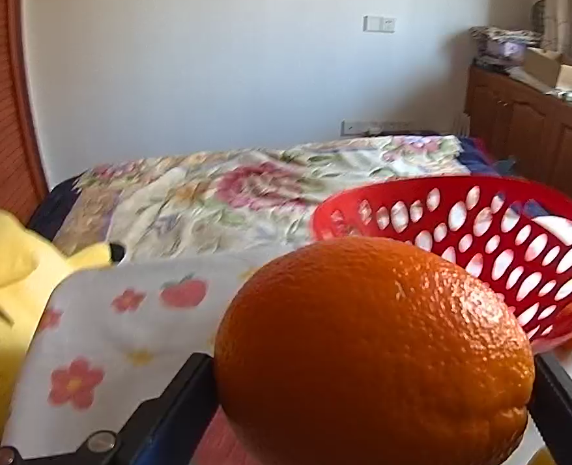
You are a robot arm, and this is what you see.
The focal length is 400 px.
Determine whether the spot at pixel (363, 172) is positioned at a distance of less than 1.6 meters from the camera. Yep
From where this photo was taken, how far away is the spot at pixel (504, 276)? 0.34 meters
Note to self: check how much farther the spot at pixel (225, 148) is from the camera than the red perforated basket near (470, 244). 1.77 meters
